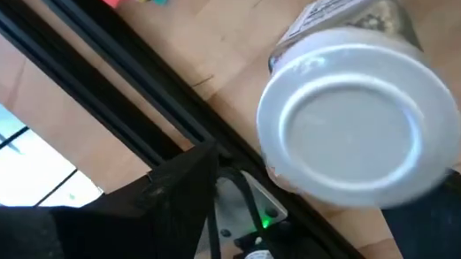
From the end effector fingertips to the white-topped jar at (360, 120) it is 6 cm.
